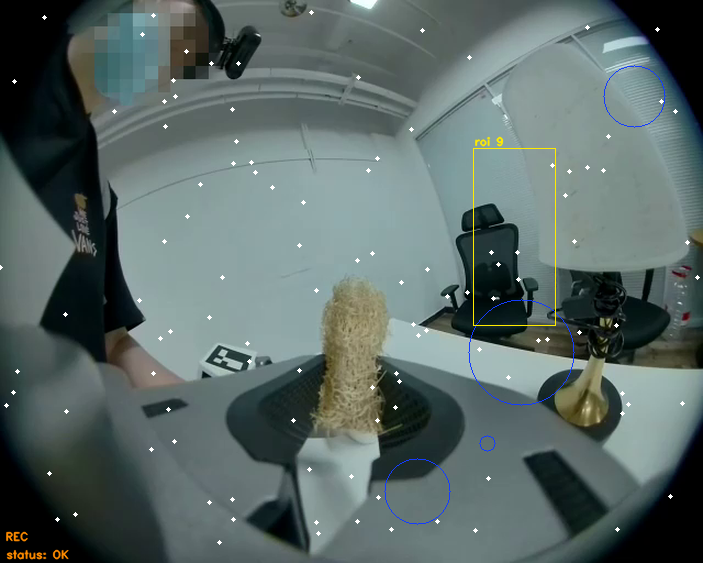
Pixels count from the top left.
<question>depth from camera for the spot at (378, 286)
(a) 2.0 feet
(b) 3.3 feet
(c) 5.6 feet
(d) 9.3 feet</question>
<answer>c</answer>
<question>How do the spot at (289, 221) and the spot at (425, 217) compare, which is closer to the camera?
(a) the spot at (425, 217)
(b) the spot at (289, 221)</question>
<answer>b</answer>
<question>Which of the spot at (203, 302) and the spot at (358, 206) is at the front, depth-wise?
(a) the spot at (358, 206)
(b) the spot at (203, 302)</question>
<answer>b</answer>
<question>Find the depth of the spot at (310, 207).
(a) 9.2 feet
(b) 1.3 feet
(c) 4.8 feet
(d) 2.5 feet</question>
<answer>c</answer>
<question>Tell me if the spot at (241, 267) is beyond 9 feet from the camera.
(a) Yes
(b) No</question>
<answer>b</answer>
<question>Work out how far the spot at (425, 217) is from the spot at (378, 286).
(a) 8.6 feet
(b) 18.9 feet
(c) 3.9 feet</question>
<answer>c</answer>
